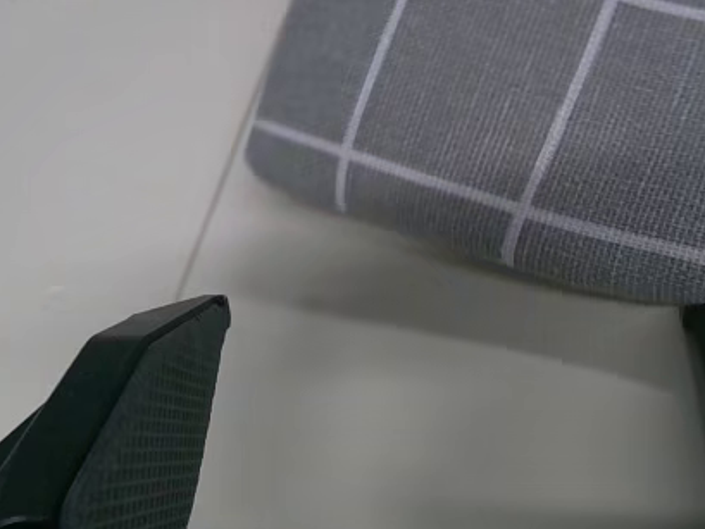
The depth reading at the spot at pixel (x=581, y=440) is 3.8 inches.
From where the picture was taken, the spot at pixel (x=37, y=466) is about 2.5 inches away.
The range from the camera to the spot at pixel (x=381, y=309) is 4.7 inches.
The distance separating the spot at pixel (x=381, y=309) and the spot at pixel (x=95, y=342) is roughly 2.1 inches.
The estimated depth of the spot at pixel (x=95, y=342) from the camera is 3.1 inches.
